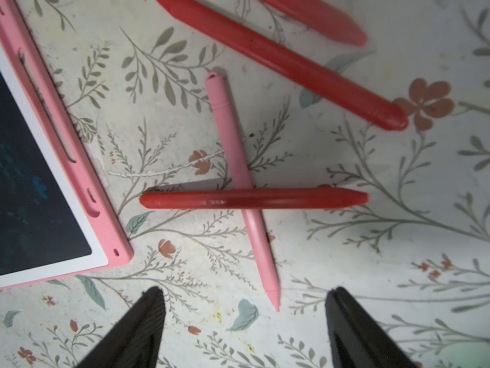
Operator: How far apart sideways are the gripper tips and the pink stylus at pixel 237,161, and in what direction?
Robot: Left: 0.7 cm
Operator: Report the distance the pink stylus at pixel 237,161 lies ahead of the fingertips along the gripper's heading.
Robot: About 4.1 cm
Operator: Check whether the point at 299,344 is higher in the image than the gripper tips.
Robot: No
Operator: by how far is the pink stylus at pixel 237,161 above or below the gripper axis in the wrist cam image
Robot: Up: 3.6 cm
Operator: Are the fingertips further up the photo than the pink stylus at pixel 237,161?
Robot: No
